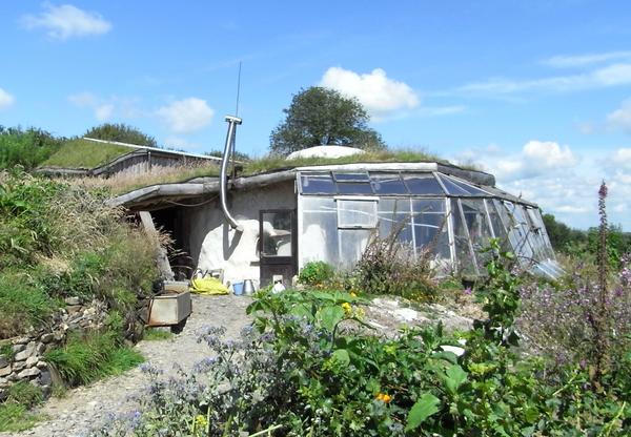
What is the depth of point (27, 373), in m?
6.330
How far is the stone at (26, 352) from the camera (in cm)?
639.8
